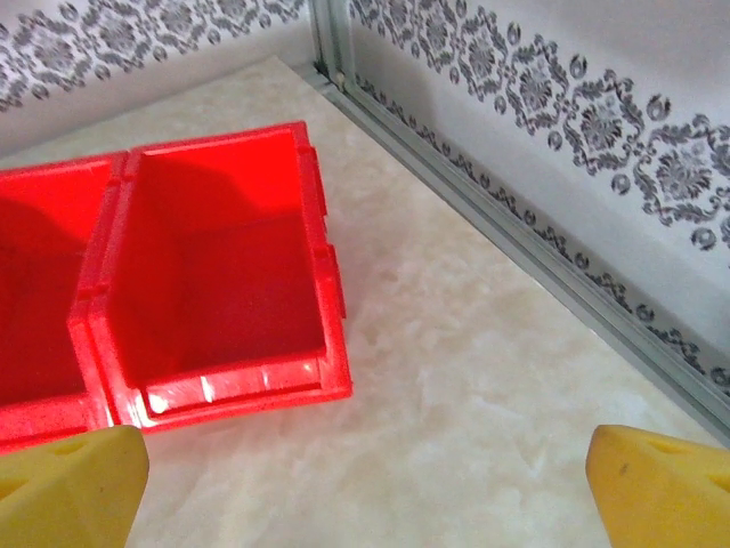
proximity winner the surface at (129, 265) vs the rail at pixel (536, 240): The surface at (129, 265).
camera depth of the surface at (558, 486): 227 mm.
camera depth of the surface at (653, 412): 247 mm.
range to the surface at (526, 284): 306 mm.
